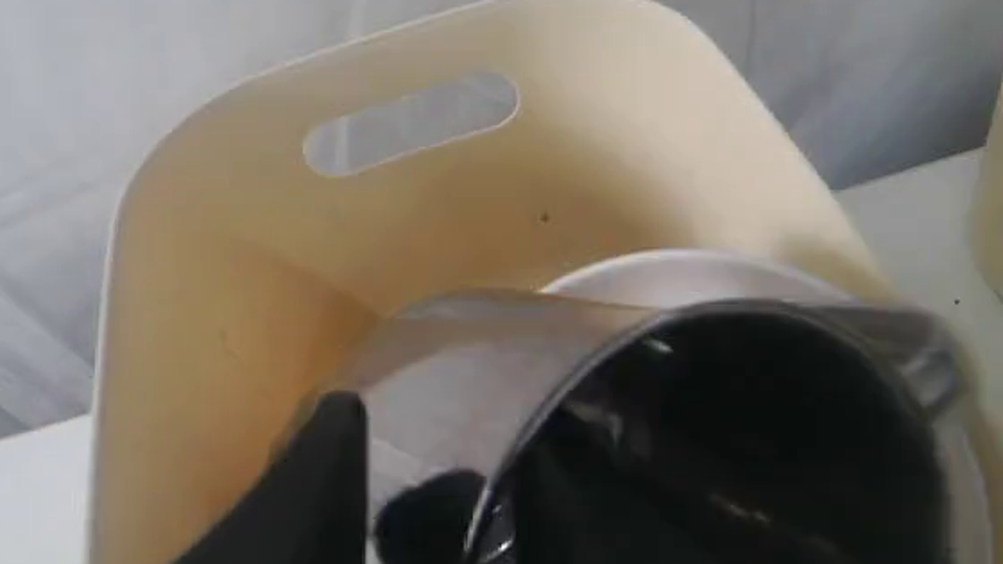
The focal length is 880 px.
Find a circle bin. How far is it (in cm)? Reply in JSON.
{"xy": [253, 265], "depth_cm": 31.3}
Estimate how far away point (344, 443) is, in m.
0.100
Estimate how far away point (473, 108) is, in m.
0.390
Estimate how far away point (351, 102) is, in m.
0.294
